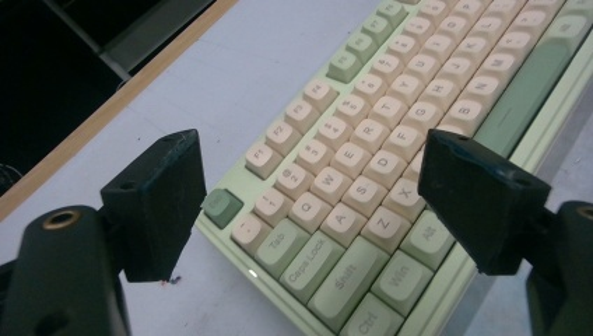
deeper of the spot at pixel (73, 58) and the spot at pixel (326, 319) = the spot at pixel (73, 58)
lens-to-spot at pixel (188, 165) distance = 9 cm
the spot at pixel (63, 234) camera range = 6 cm
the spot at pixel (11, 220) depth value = 31 cm
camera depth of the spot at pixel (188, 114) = 30 cm
